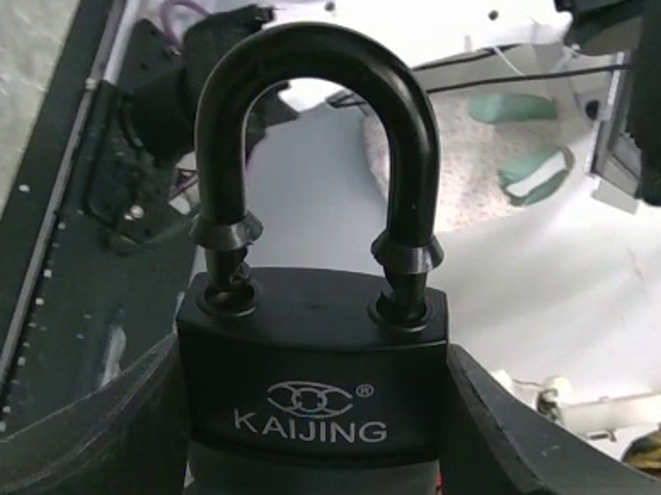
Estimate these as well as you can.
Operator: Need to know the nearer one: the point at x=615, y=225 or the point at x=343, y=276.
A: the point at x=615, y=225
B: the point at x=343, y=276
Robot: B
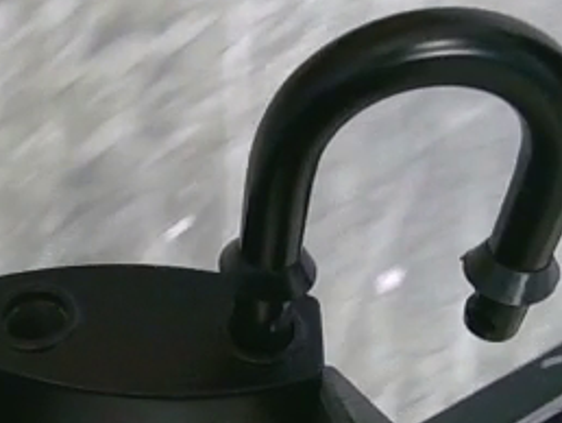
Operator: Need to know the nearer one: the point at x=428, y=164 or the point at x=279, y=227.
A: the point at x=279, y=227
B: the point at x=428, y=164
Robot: A
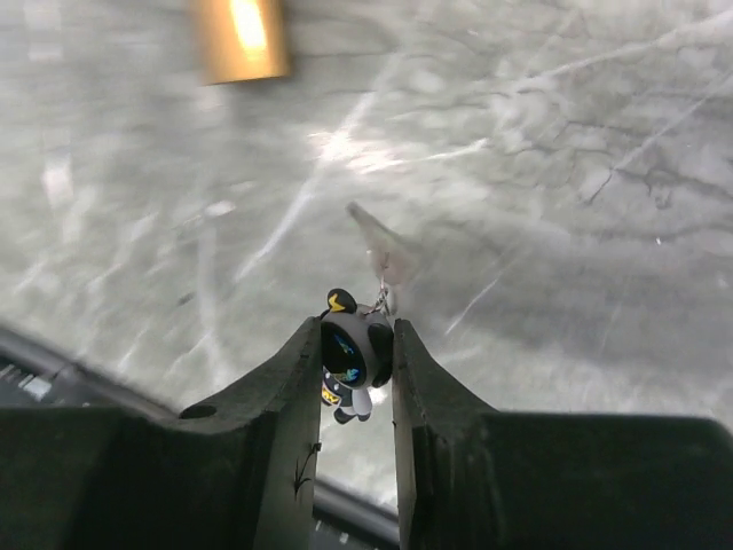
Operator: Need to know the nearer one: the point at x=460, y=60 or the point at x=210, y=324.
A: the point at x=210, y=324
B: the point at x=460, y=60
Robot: B
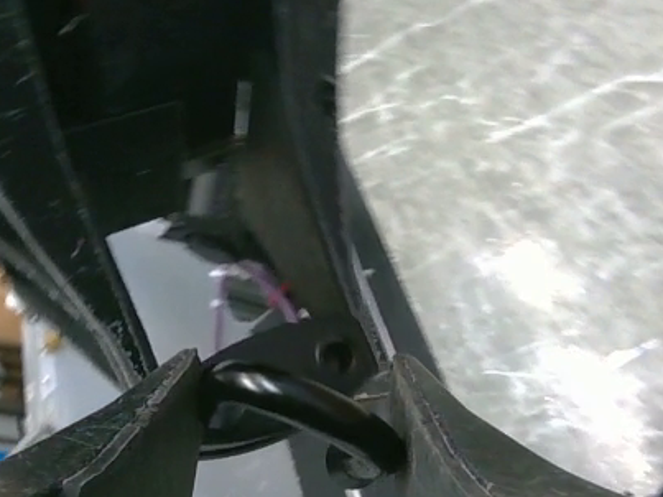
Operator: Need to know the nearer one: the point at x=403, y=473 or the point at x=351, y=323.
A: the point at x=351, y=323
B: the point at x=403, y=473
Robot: B
